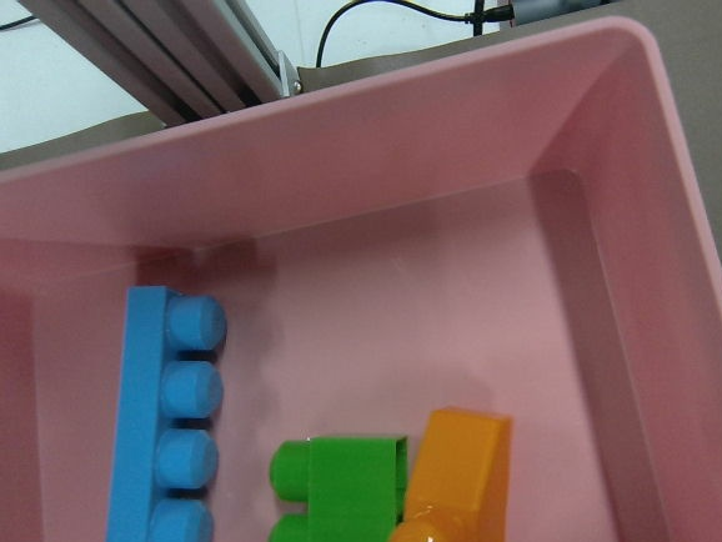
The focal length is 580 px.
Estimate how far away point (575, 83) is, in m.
0.216
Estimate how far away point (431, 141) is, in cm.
24.2
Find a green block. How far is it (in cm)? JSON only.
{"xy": [354, 490], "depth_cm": 24.2}
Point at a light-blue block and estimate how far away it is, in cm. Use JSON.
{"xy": [163, 458], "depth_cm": 26.1}
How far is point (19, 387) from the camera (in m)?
0.302
